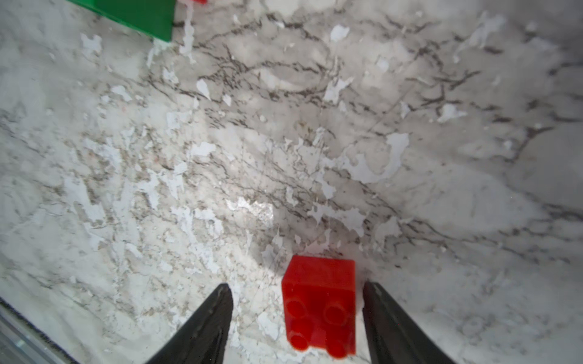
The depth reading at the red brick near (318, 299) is 84mm.
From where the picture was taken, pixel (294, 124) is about 91mm away.
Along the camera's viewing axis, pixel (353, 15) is 76mm out.
